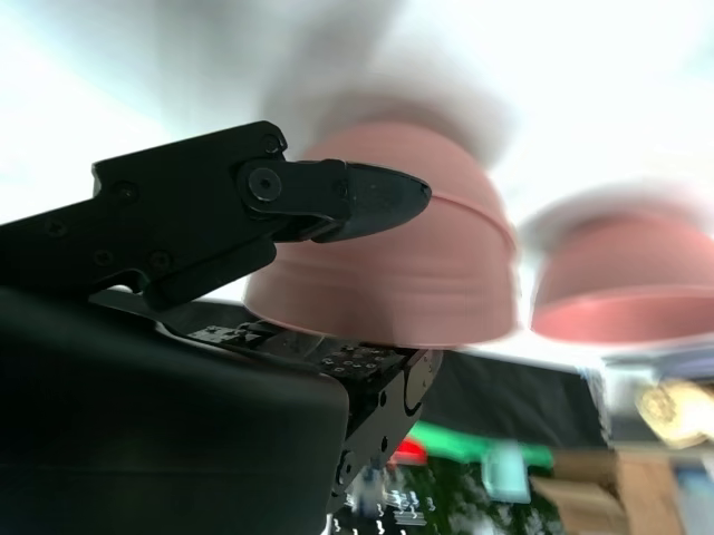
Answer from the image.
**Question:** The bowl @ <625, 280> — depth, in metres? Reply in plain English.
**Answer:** The distance between the lens and the bowl @ <625, 280> is 0.225 m.

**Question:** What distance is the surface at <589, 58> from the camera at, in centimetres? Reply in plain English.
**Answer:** The camera sees the surface at <589, 58> at a depth of 16.9 cm.

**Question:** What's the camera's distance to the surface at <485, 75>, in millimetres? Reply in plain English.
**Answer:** The surface at <485, 75> has a depth from the camera of 181 mm.

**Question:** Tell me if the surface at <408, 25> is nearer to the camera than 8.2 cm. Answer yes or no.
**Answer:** no

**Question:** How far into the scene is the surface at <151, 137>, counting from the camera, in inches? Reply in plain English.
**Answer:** The surface at <151, 137> appears at a camera distance of 9.2 in.

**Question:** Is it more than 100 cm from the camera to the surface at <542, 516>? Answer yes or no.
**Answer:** yes

